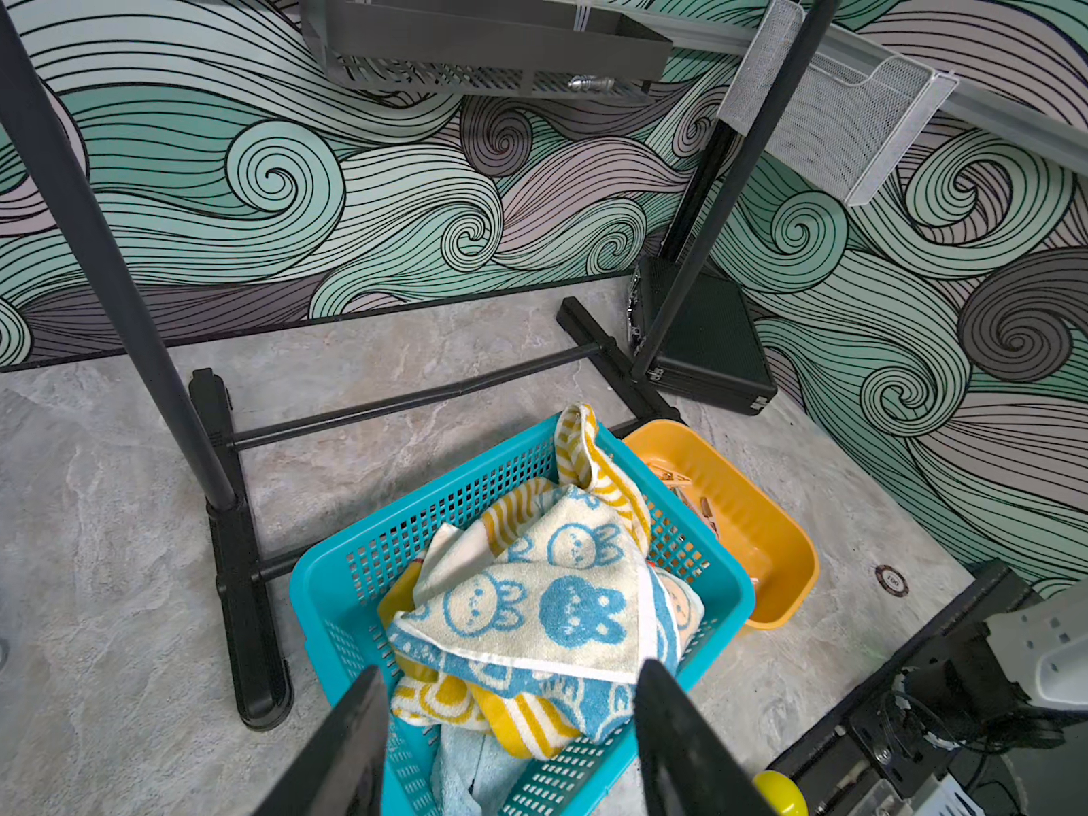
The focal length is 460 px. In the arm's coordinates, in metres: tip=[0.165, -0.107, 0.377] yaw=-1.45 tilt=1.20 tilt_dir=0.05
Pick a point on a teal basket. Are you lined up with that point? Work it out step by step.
Teal basket: pixel (341, 582)
Going straight down, the gripper lands at: (433, 805)
Error right in the image ≈ -0.100 m
Error up in the image ≈ 0.142 m
Image right, in the arm's axes = (cos(yaw), sin(yaw)) = (cos(-1.45), sin(-1.45)) = (0.121, -0.993)
Image up, in the arm's axes = (-sin(yaw), cos(yaw)) = (0.993, 0.121)
Move = error right · image right + error up · image up = -0.100 · (0.121, -0.993) + 0.142 · (0.993, 0.121) = (0.129, 0.116) m
Target = tip + move = (0.165, -0.107) + (0.129, 0.116) = (0.294, 0.009) m
Distance to move = √(0.129² + 0.116²) = 0.173 m
Lined up (within 0.02 m)? 0.173 ≥ 0.02, so no
